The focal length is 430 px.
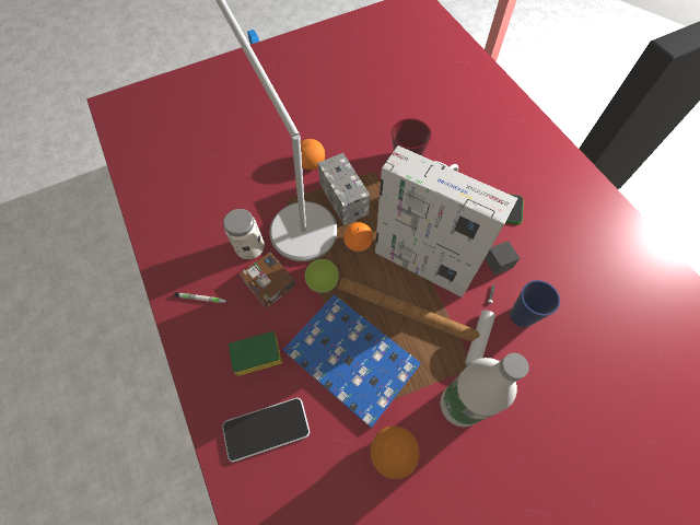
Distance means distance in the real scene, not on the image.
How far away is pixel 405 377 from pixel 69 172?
2.205 m

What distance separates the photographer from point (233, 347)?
801mm

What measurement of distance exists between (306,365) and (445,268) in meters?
0.316

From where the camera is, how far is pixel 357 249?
897 millimetres

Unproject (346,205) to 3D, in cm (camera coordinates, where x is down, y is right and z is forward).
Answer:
(-11.8, -0.8, 89.0)

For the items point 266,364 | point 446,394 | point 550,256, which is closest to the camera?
point 446,394

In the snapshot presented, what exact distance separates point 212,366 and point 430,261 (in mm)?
458

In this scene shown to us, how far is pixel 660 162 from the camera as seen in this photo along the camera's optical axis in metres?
2.195

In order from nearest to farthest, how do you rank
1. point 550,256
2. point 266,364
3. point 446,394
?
point 446,394 < point 266,364 < point 550,256

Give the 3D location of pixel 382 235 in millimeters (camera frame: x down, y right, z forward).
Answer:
(-52, 63, 846)

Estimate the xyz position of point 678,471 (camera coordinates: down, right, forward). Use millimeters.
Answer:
(352, 552, 730)

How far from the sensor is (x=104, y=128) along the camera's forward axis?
43.06 inches

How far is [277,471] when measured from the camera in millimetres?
739

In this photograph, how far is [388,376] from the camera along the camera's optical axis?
0.793m

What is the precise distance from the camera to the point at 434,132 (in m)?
1.071

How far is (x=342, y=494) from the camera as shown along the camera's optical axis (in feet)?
2.369

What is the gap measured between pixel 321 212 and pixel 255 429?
455 mm

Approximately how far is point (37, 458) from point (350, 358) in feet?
5.008

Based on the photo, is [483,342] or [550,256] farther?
[550,256]

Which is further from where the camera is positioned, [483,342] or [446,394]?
[483,342]

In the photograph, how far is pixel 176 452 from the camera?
1.625 meters

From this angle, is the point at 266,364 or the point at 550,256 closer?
the point at 266,364

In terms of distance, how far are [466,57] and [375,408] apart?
962 millimetres
